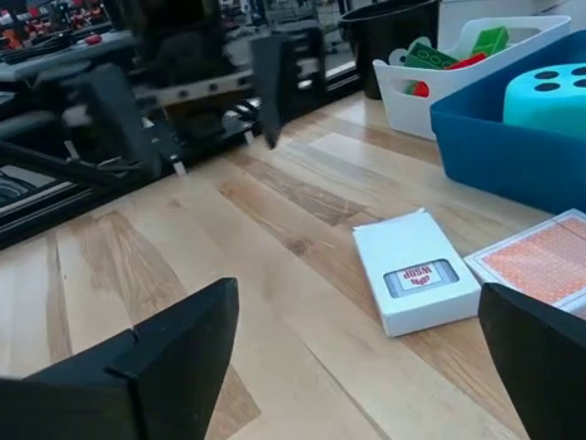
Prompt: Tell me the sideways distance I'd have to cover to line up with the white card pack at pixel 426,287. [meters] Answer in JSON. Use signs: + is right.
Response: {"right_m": 0.05}

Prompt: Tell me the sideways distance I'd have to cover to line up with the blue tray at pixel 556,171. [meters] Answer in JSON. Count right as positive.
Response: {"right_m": 0.15}

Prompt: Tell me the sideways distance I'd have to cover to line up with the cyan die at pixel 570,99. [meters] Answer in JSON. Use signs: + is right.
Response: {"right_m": 0.16}

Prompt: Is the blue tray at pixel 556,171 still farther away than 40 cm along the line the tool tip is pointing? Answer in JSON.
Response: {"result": false}

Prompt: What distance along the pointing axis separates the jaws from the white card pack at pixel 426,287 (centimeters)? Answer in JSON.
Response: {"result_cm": 12}

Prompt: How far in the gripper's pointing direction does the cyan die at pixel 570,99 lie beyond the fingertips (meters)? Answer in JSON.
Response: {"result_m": 0.19}

